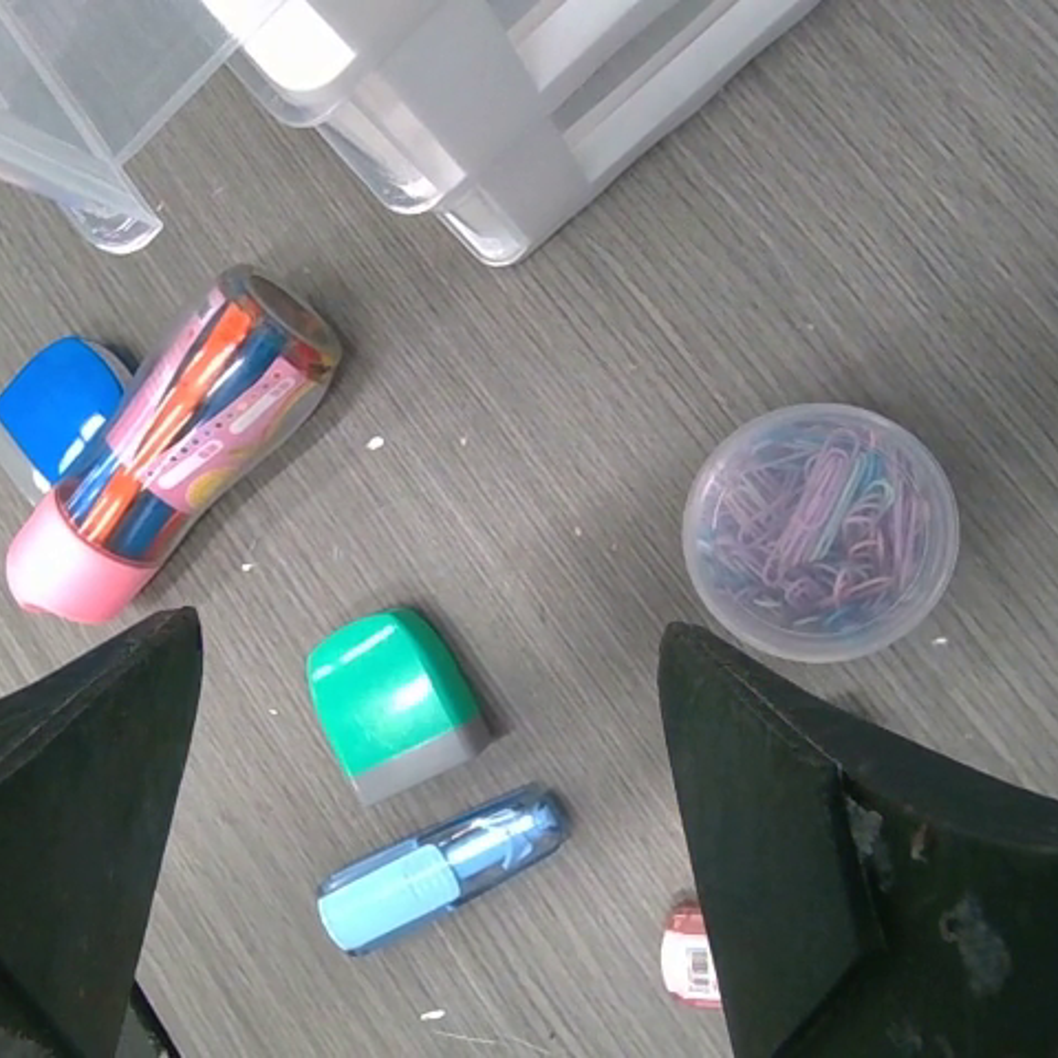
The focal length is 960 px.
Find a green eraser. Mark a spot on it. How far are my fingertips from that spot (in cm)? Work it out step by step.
Where the fingertips would meet: pixel (422, 640), depth ~ 14.9 cm
Green eraser: pixel (393, 699), depth ~ 28.5 cm
Forward = object depth - fingertip depth = 28.5 - 14.9 = 13.6 cm
Right of the fingertips ~ -1.1 cm
Down from the fingertips ~ 3.3 cm
Distance = sqrt(forward**2 + right**2 + down**2) = sqrt(13.6**2 + (-1.1)**2 + 3.3**2) = 14.0 cm
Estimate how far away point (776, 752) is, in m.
0.097
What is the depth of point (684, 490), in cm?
27.7
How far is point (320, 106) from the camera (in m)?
0.163
